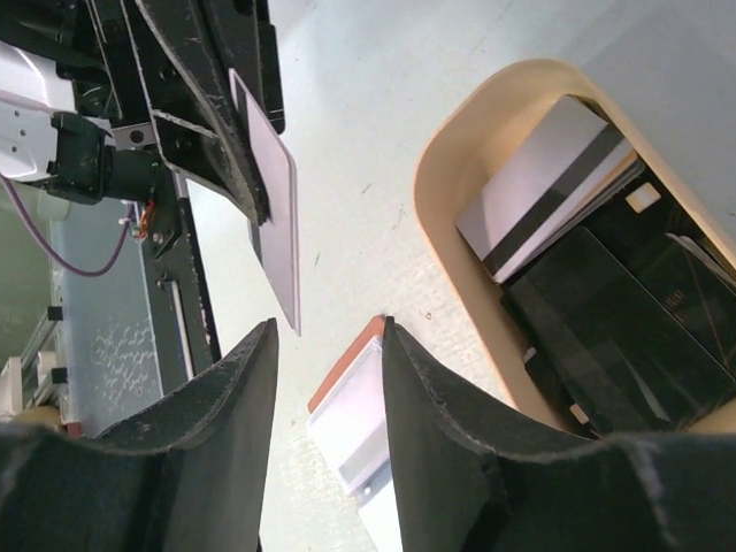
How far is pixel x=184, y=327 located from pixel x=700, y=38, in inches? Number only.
19.5

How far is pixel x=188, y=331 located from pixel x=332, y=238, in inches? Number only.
9.8

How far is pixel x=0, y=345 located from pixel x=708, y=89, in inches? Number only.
89.4

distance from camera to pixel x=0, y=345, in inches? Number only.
71.6

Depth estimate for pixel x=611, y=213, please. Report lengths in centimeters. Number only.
22.5

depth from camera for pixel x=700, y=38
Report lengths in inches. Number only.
8.7

